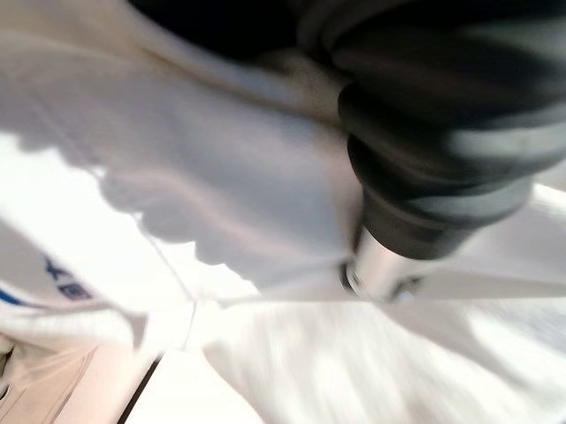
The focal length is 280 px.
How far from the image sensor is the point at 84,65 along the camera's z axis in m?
0.09

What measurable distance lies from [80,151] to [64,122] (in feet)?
0.03

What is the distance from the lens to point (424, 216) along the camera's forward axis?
0.07 m

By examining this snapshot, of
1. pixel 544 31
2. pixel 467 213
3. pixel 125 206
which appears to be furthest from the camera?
pixel 125 206

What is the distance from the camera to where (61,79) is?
8.7cm

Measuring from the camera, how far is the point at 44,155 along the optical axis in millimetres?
91

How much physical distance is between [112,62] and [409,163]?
8.9 centimetres

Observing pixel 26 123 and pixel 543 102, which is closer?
pixel 543 102

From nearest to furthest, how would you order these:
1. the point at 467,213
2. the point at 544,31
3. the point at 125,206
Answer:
1. the point at 544,31
2. the point at 467,213
3. the point at 125,206

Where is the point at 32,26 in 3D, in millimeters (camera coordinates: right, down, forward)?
(-78, -62, 83)

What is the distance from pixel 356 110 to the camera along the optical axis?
6.6 cm

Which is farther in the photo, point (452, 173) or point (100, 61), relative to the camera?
point (100, 61)

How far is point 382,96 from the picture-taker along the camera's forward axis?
0.197 ft

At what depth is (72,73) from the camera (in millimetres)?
86

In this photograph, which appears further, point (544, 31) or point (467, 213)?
point (467, 213)

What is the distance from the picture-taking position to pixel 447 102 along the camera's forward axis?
0.173 ft

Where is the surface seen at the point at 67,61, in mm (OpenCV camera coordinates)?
(-69, -52, 86)

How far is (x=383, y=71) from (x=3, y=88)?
0.11 m

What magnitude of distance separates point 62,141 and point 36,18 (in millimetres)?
35

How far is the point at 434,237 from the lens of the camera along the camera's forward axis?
0.255 ft

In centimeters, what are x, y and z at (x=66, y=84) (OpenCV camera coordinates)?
(-6.9, -4.5, 8.7)

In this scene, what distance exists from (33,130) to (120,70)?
0.04 metres

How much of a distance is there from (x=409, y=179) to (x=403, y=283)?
1.53 inches
